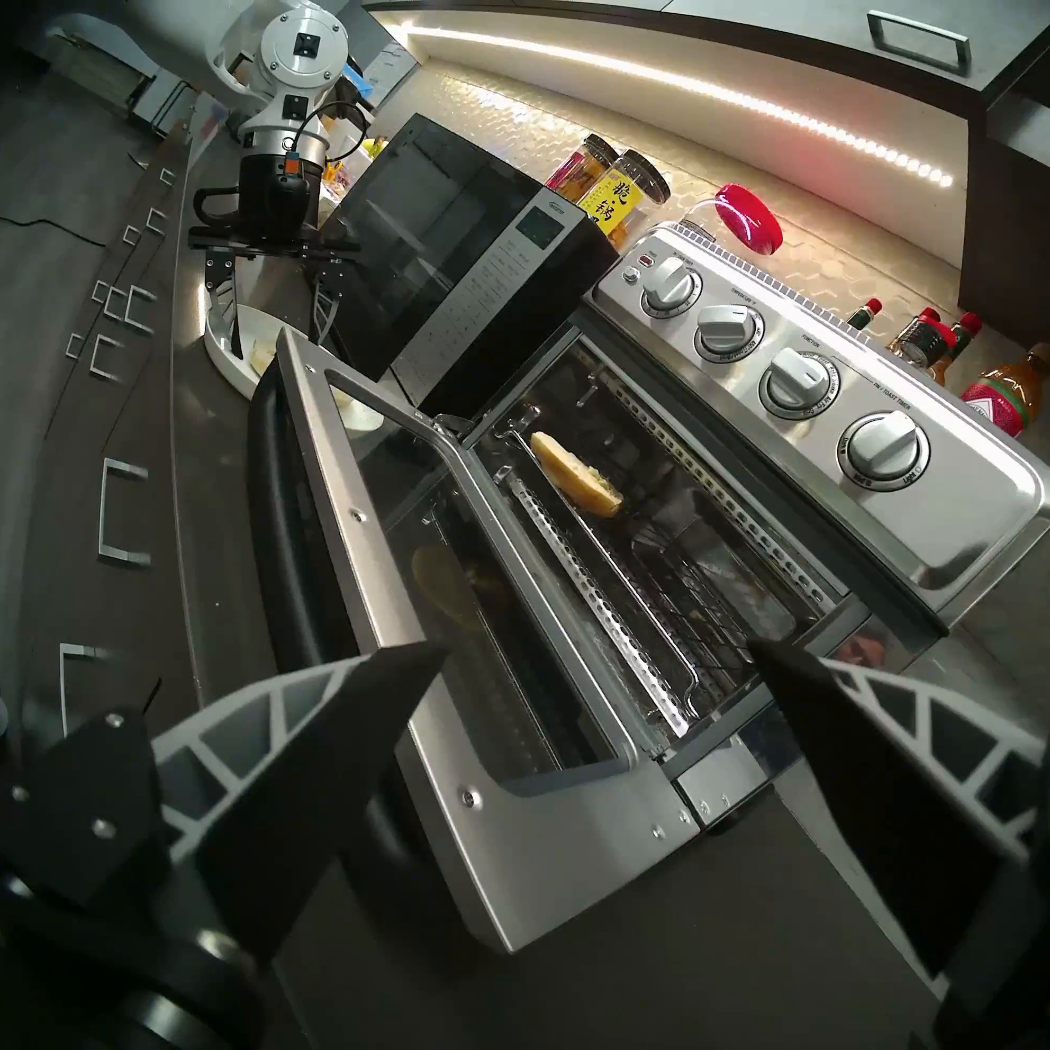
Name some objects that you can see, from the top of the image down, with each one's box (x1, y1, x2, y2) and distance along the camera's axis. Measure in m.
black microwave: [320, 114, 618, 417]; 0.522 m
red lid: [716, 184, 783, 255]; 0.696 m
white plate: [203, 305, 383, 434]; 0.459 m
sauce bottle: [887, 306, 956, 368]; 0.461 m
metal oven rack: [493, 402, 835, 739]; 0.344 m
bread bun: [530, 432, 623, 518]; 0.411 m

